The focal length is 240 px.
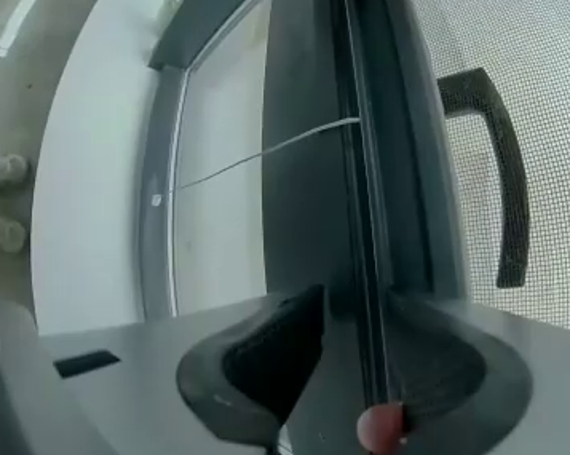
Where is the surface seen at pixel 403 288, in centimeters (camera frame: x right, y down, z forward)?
(5.6, 3.2, 10.9)

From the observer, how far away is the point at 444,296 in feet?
0.317

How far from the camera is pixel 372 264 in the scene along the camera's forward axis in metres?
0.112

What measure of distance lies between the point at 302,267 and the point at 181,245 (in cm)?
58.2

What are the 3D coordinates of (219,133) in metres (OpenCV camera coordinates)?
(-0.148, -0.196, 0.502)

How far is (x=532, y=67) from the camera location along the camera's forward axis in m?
0.080

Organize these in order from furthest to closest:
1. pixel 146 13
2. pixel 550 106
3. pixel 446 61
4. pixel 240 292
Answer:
pixel 146 13
pixel 240 292
pixel 446 61
pixel 550 106

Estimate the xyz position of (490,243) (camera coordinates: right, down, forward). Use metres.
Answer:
(0.130, 0.017, 0.122)

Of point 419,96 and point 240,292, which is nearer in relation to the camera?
point 419,96

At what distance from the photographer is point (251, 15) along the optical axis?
0.432 m

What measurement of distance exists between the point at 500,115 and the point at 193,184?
0.611 metres

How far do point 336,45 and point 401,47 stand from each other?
1.51 inches

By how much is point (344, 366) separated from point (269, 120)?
0.162 meters

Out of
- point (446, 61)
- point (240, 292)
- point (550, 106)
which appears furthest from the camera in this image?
point (240, 292)

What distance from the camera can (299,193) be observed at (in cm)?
14.2

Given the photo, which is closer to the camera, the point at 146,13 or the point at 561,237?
the point at 561,237

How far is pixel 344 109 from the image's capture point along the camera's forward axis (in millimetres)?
112

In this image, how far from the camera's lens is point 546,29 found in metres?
0.063

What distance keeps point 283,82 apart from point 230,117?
36.5 cm

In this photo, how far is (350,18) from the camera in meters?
0.104

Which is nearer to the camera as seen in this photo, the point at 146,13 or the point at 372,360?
the point at 372,360

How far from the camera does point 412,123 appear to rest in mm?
97

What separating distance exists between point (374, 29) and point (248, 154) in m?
0.341
